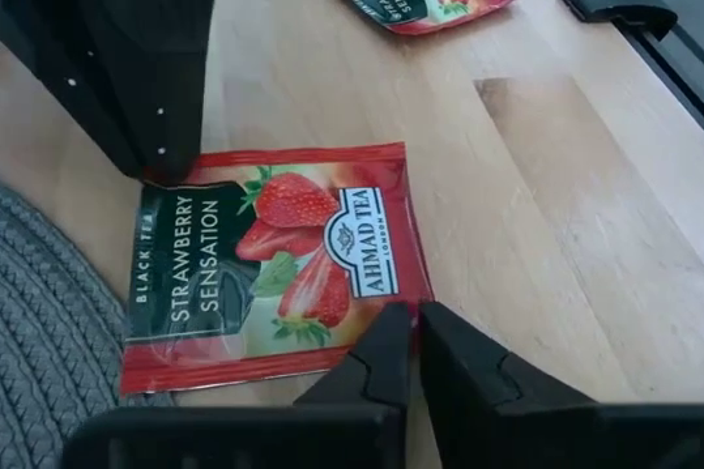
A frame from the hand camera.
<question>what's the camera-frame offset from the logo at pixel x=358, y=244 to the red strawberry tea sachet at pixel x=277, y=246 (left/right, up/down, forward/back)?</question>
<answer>0.8 inches left / 0.0 inches down / 0.1 inches back.</answer>
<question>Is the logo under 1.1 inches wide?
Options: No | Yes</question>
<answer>Yes</answer>
